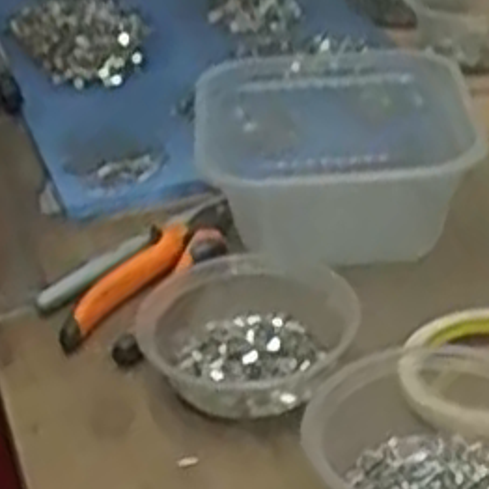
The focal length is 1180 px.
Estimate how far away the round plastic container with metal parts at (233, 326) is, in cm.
63.5
